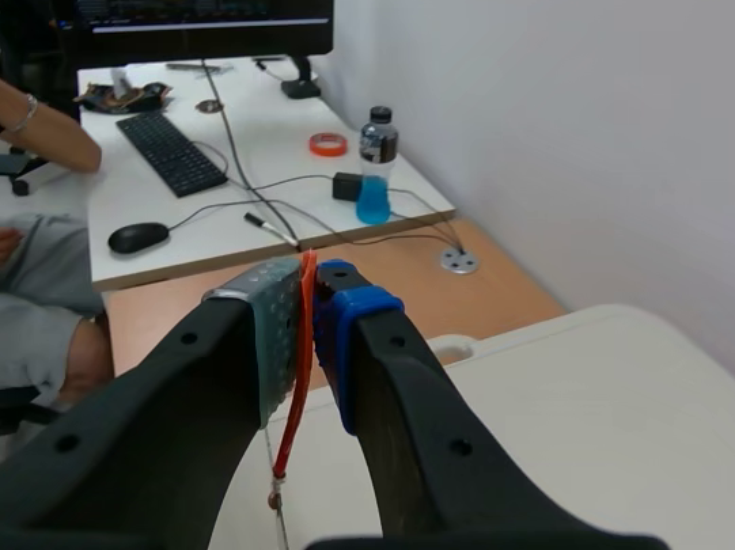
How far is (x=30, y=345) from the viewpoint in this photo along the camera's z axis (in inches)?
37.07

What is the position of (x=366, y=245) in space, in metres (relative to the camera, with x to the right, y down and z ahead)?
(-0.003, -0.056, 0.993)

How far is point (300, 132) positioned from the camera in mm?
1315

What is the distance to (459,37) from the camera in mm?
967

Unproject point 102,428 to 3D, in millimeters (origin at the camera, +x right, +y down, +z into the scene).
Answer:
(-33, 19, 66)

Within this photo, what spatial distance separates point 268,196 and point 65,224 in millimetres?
476

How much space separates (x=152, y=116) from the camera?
130.5 cm

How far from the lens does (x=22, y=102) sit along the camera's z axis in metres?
0.913

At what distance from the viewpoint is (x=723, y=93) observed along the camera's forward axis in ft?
1.880

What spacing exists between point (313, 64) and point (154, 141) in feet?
2.114

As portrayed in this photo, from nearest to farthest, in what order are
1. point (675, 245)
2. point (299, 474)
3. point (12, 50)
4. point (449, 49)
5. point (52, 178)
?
point (299, 474), point (675, 245), point (449, 49), point (12, 50), point (52, 178)

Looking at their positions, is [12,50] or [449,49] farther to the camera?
[12,50]

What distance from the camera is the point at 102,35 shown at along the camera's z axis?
1.106 meters

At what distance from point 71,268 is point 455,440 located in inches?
48.82

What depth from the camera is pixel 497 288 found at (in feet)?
3.028

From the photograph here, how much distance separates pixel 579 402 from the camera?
0.479 meters

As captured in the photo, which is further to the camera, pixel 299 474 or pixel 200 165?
pixel 200 165

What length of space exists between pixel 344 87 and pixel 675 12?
3.326ft

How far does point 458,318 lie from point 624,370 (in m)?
0.362

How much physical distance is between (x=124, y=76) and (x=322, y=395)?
1.249 meters

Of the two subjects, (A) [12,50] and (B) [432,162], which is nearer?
(B) [432,162]

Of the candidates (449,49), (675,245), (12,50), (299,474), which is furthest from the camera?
(12,50)

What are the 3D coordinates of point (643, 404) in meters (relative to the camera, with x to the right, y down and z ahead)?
(0.251, 0.117, 0.484)
